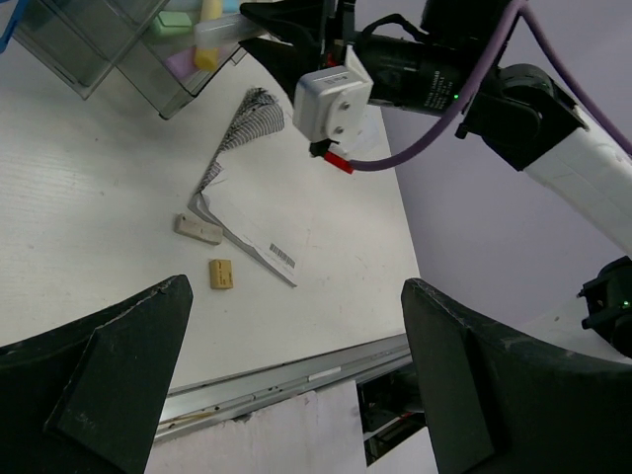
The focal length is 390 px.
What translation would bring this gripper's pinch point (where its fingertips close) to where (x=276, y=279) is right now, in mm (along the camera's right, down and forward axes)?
(-36, 35, 363)

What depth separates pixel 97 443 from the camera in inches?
3.40

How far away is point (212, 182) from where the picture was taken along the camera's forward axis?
45.8 centimetres

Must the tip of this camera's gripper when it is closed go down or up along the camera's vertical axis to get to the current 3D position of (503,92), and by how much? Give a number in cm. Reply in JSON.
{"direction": "up", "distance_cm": 13.1}

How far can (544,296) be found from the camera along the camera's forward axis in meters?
0.754

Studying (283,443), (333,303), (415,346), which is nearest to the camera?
(415,346)

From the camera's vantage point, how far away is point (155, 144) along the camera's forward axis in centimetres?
42.3

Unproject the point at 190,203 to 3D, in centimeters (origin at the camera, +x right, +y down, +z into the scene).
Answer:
(-13.3, -4.1, 43.4)

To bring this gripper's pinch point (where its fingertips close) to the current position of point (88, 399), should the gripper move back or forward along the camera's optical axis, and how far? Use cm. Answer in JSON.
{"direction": "back", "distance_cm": 6.6}

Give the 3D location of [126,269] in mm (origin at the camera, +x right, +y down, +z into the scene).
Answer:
(-171, 27, 363)

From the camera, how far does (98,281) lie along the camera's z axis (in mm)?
341

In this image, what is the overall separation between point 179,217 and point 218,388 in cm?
18.6

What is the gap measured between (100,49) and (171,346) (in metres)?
0.312

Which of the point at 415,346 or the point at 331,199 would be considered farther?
the point at 331,199

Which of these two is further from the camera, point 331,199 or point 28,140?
point 331,199

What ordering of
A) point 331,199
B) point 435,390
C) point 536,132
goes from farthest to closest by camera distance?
point 331,199 > point 536,132 > point 435,390

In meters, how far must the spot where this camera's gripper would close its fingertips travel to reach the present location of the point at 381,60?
0.236

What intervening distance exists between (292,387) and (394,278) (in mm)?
346

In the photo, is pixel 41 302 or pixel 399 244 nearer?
pixel 41 302

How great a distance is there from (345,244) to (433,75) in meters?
0.375

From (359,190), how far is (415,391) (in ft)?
1.203

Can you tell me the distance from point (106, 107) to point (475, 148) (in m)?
0.745

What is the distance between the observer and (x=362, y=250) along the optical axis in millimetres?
694

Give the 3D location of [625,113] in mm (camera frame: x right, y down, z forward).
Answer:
(572, -230, 692)

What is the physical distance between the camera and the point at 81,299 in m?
0.326

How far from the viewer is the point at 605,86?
2.340 feet

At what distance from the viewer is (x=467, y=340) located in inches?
3.45
